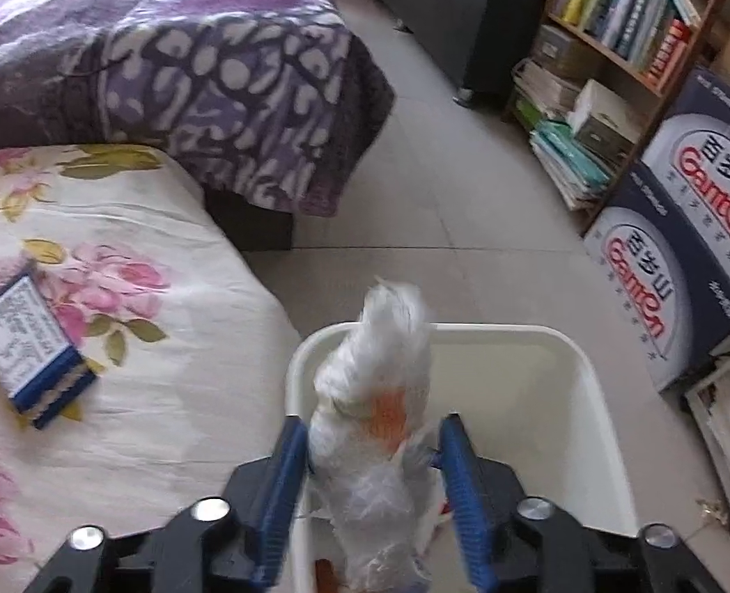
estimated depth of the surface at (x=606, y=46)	73.0 cm
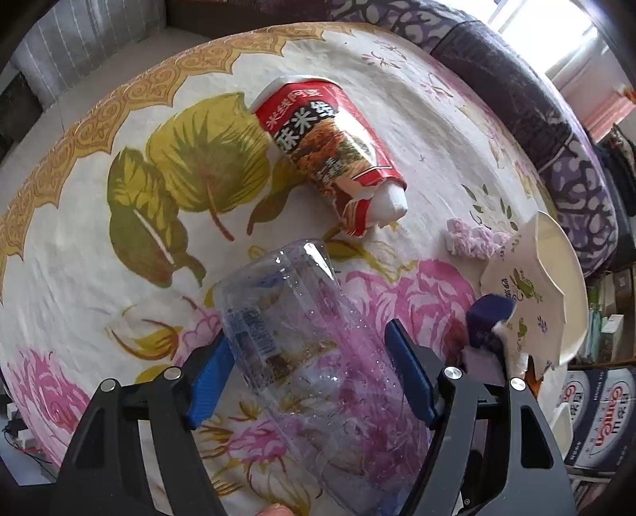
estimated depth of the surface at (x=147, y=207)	12.0 cm
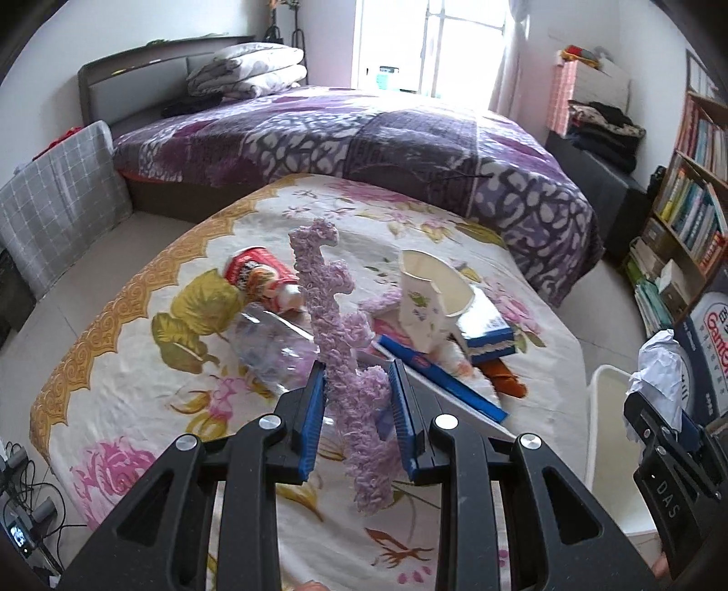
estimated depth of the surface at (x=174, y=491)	4.4 cm
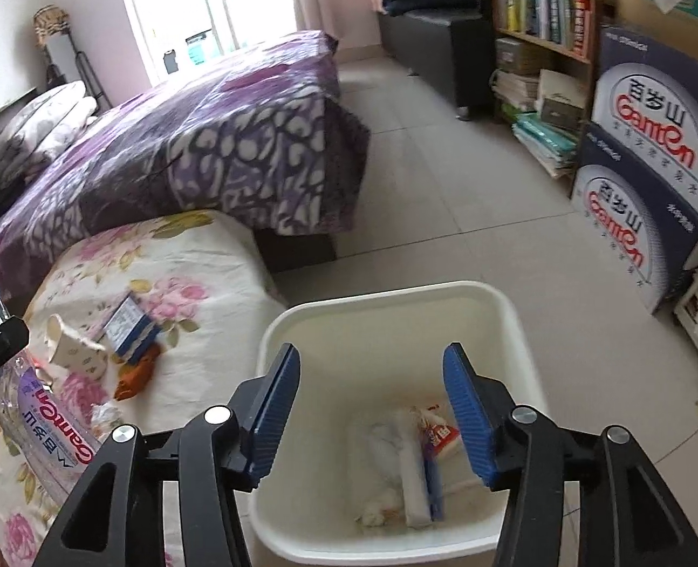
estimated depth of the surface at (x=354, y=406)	41.5 cm
